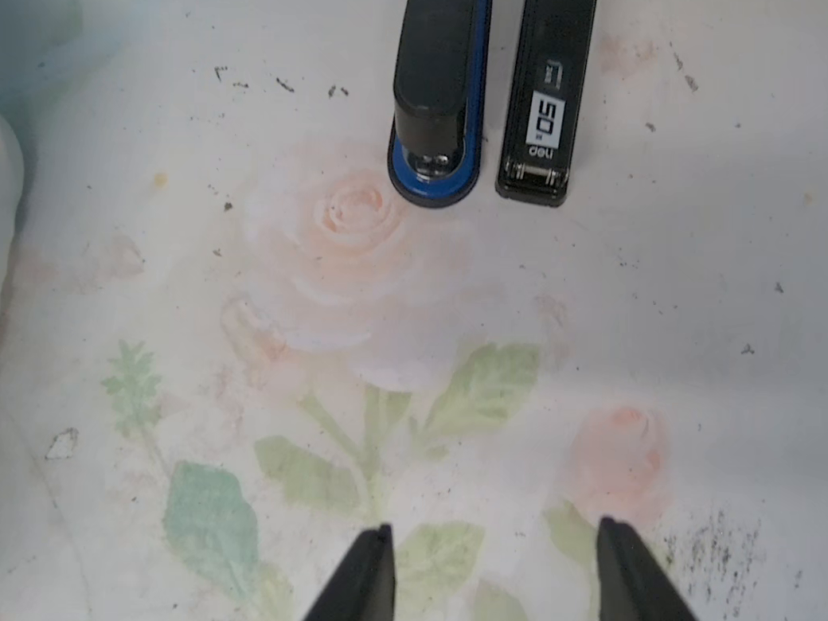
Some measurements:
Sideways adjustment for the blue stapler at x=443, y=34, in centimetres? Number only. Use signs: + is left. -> +1.4
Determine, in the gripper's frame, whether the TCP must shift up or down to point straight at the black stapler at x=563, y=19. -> up
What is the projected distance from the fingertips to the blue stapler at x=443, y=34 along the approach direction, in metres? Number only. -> 0.152
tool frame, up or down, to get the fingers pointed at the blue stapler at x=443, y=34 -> up
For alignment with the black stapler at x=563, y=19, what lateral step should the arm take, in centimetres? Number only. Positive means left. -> -3.4
